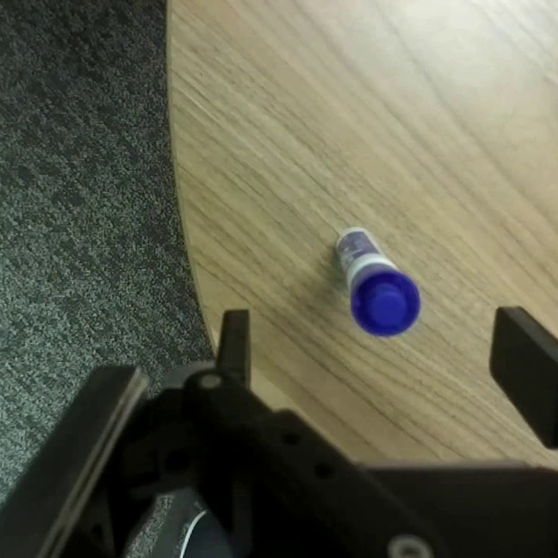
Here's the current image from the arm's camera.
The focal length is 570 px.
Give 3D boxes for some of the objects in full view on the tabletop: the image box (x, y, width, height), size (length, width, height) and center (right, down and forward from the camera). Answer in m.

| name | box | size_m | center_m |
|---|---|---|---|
| blue capped marker | [336, 228, 85, 108] | [0.030, 0.021, 0.080] | [0.035, -0.003, 0.221] |

